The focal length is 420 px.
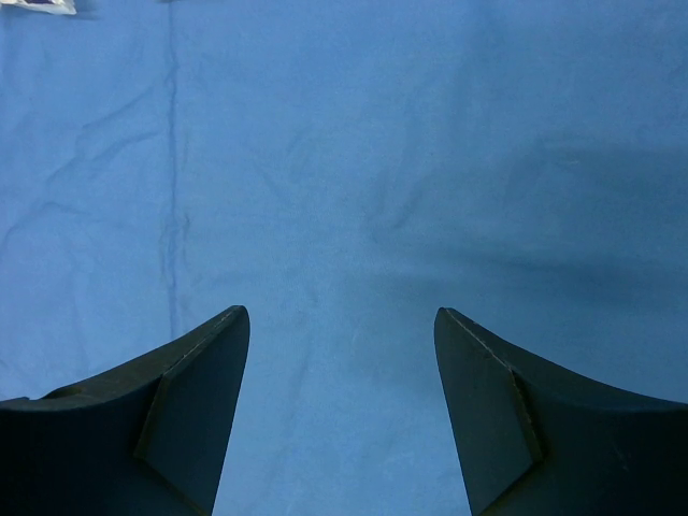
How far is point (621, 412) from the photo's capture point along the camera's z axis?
4.8 centimetres

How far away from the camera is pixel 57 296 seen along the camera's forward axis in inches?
12.71

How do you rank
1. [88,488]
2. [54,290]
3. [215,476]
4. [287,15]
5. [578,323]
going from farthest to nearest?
1. [54,290]
2. [287,15]
3. [578,323]
4. [215,476]
5. [88,488]

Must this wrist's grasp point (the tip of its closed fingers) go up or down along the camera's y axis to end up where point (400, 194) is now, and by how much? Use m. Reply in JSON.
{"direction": "up", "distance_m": 0.051}

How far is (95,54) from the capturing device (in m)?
0.269

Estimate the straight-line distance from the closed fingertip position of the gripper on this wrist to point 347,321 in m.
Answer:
0.096

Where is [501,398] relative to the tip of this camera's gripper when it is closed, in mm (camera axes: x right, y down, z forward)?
(35, 10, -64)

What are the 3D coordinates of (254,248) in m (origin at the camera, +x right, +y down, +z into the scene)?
(-0.053, -0.005, 0.255)

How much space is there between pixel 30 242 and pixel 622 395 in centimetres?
38.3

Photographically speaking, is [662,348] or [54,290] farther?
[54,290]

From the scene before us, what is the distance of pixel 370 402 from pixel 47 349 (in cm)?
27.0

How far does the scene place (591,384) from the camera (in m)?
0.078

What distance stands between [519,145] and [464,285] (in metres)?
0.072

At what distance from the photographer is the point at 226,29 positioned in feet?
0.772

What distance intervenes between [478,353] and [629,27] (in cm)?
16.6

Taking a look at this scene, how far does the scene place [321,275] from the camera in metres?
0.243

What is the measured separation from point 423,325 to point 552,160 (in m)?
0.103

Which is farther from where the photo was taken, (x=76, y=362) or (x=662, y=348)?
(x=76, y=362)

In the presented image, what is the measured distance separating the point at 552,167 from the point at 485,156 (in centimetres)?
3.0

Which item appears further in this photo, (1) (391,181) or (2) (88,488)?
(1) (391,181)

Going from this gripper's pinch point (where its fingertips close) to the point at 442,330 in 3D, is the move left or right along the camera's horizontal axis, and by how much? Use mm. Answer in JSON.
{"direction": "right", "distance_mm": 36}

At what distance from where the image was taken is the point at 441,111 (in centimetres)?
20.5

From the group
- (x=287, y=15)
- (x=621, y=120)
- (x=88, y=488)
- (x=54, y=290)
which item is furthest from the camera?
(x=54, y=290)

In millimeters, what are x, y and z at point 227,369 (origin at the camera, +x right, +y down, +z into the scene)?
(-34, 33, 125)

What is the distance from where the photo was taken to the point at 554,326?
0.206 metres

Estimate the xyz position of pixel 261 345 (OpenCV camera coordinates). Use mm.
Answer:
(-50, 56, 266)

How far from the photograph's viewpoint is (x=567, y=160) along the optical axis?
0.191 meters
